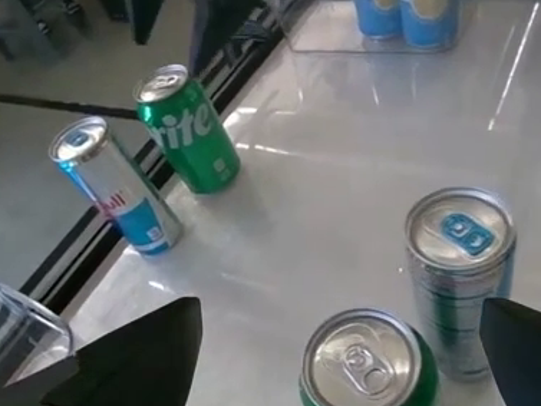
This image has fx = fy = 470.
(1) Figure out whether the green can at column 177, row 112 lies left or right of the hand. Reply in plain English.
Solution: That's left.
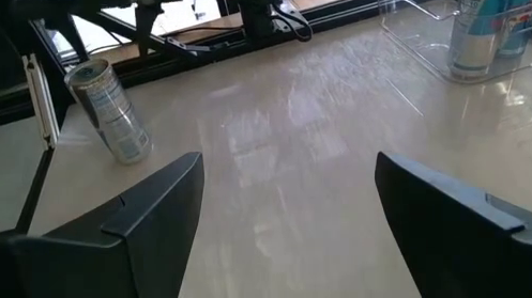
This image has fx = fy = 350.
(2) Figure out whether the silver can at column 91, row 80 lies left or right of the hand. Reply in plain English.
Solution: That's left.
